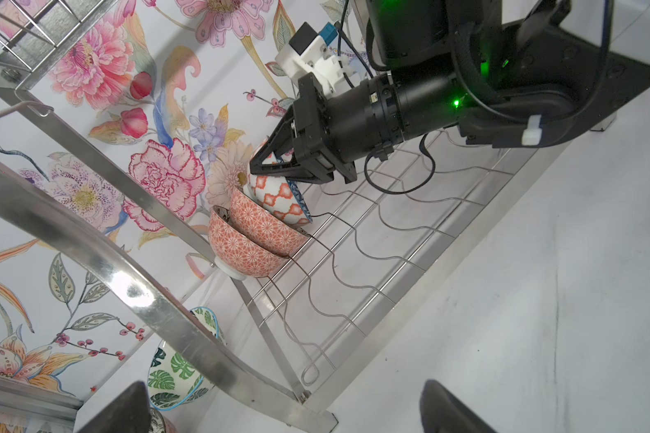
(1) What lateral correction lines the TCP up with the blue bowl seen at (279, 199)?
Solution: 0.7cm left
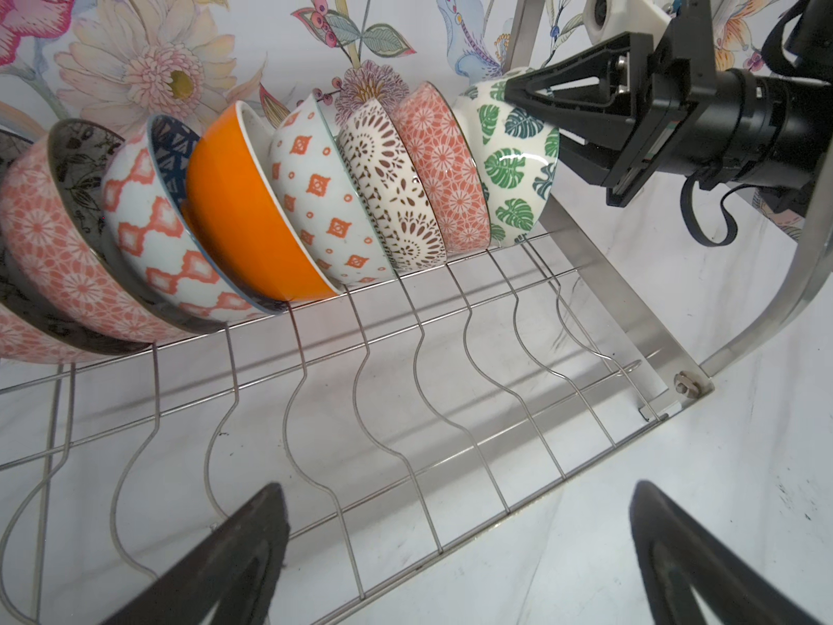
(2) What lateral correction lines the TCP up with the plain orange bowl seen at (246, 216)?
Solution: 10.2cm left
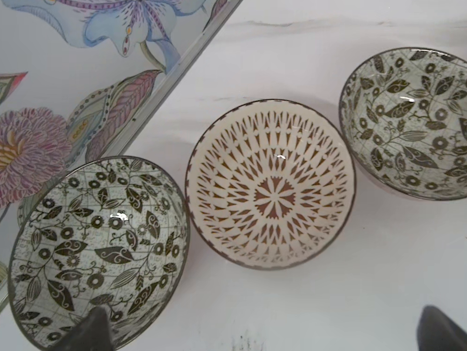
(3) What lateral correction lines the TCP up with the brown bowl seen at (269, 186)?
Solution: 0.2cm right
